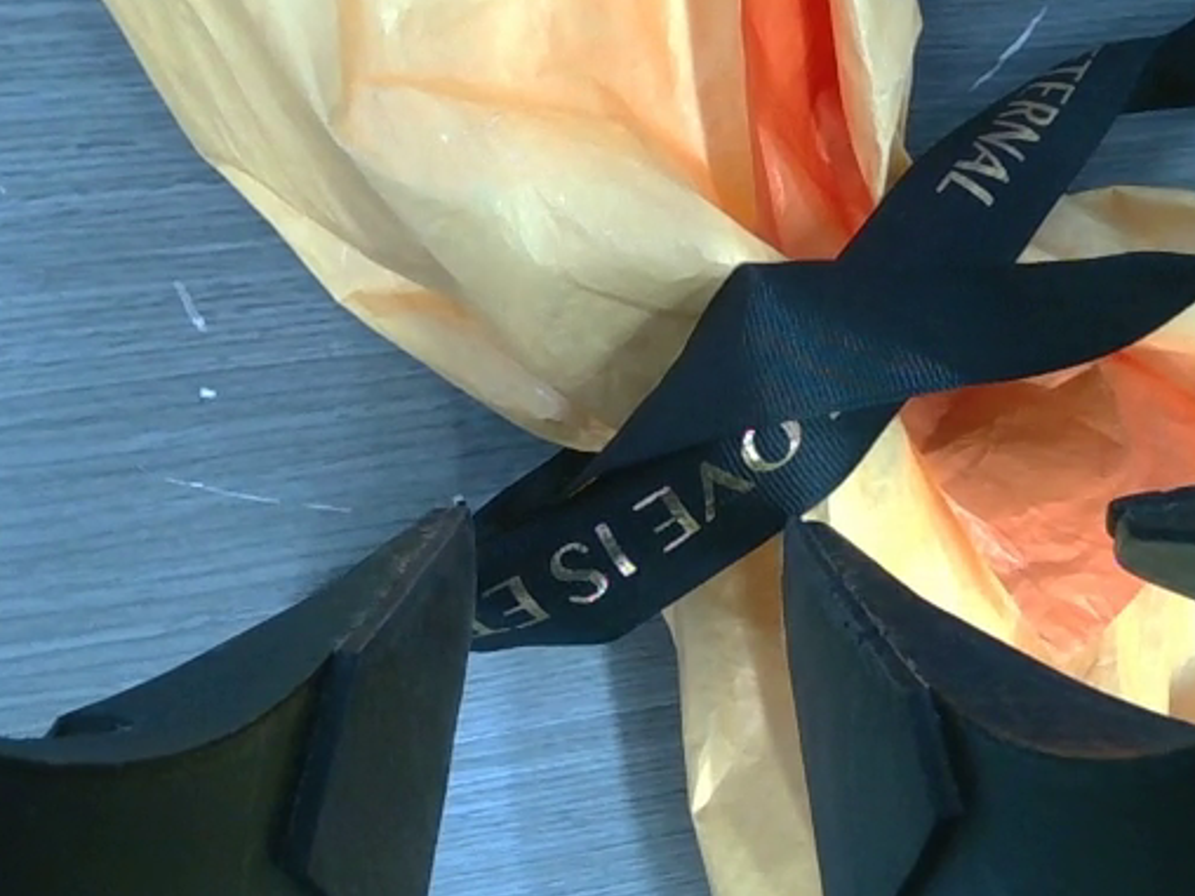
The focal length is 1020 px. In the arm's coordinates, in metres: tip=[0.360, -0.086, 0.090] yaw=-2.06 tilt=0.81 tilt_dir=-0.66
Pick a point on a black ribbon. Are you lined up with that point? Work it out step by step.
Black ribbon: at (880, 325)
Going straight down, the gripper lands at: (619, 534)
Gap right in the image ≈ 0.037 m
Gap up in the image ≈ 0.030 m
Image right, in the arm's axes = (cos(yaw), sin(yaw)) = (cos(-2.06), sin(-2.06)) = (-0.470, -0.883)
Image up, in the arm's axes = (-sin(yaw), cos(yaw)) = (0.883, -0.470)
Move = gap right · image right + gap up · image up = 0.037 · (-0.470, -0.883) + 0.030 · (0.883, -0.470) = (0.009, -0.047) m
Target = tip + move = (0.360, -0.086) + (0.009, -0.047) = (0.369, -0.133) m
Length of the move = √(0.009² + (-0.047)²) = 0.048 m
Lined up (within 0.02 m)? 0.048 ≥ 0.02, so no
